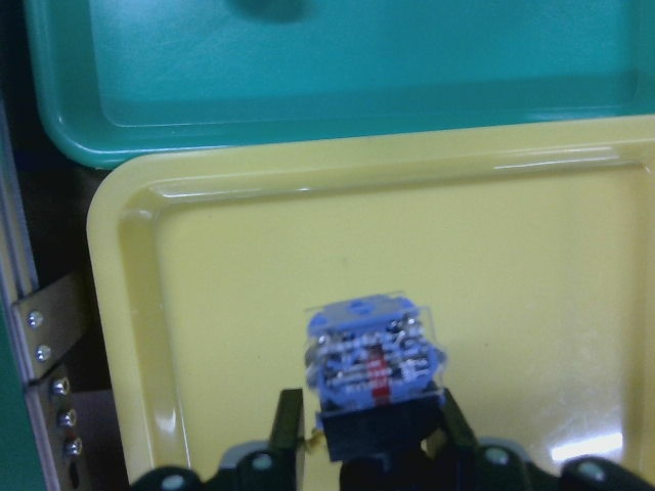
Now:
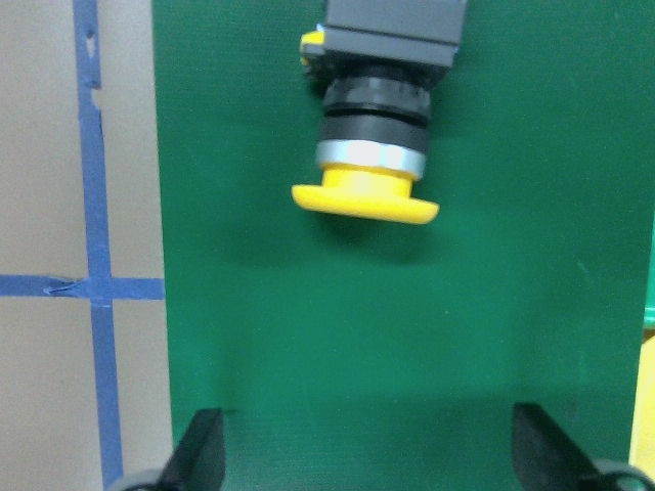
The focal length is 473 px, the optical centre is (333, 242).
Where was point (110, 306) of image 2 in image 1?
out of view
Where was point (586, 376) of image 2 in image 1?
out of view
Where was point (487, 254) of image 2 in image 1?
out of view
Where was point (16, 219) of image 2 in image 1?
out of view
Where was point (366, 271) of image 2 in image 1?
out of view
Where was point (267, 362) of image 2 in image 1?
out of view
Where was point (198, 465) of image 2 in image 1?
on the gripper
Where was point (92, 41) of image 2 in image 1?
out of view
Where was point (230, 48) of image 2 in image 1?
out of view
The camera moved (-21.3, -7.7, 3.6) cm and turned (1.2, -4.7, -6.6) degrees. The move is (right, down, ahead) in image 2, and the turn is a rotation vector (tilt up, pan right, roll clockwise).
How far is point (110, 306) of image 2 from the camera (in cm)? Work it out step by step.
In image 1: out of view, so can't triangulate
Estimated depth ≈ 21.7 cm
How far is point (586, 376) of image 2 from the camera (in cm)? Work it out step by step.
In image 1: out of view, so can't triangulate
Estimated depth ≈ 15.2 cm
